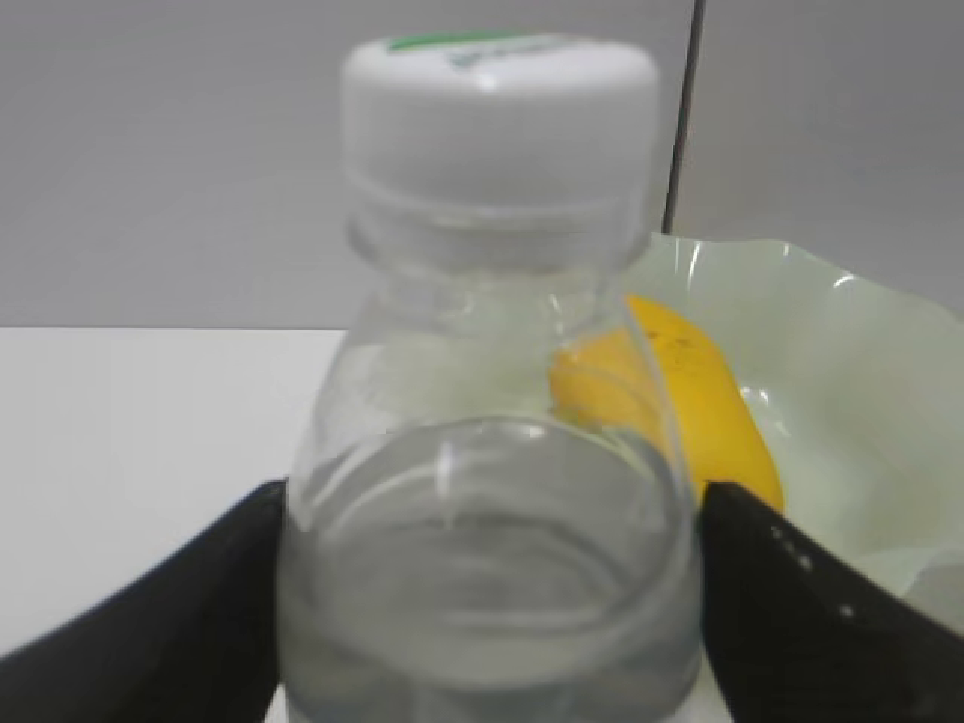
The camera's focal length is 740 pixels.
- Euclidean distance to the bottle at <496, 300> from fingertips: 228 mm
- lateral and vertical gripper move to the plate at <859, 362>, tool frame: 143 mm right; 38 mm down
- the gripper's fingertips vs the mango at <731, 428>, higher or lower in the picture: lower
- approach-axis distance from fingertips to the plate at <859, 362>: 170 mm
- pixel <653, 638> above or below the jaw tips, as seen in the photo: below
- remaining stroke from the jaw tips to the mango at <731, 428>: 101 mm
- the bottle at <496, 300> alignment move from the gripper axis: 2 mm right; 32 mm down
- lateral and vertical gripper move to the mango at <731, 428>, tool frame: 72 mm right; 31 mm down
